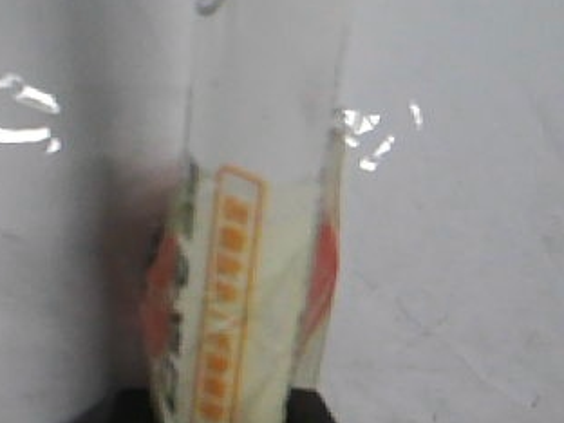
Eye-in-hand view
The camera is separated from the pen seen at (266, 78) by 0.076 m.
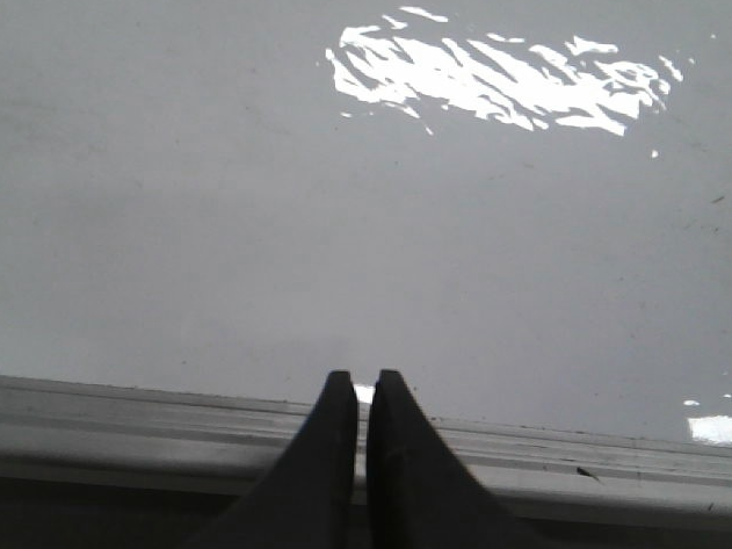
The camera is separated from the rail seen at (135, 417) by 0.149 m.
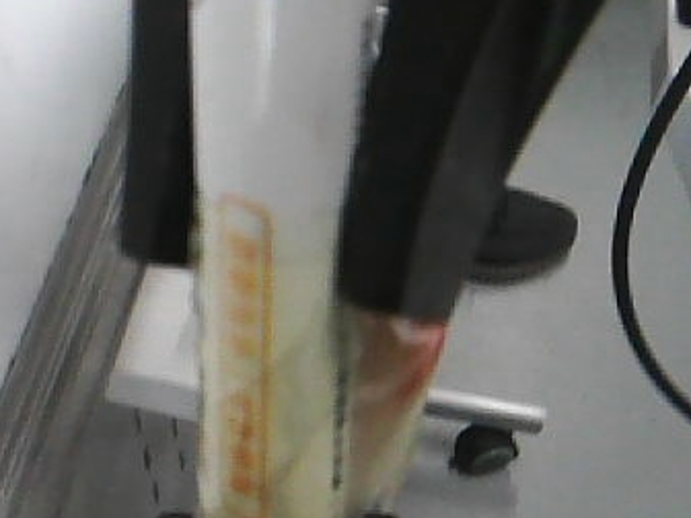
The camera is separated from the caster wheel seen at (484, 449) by 1.175 m.
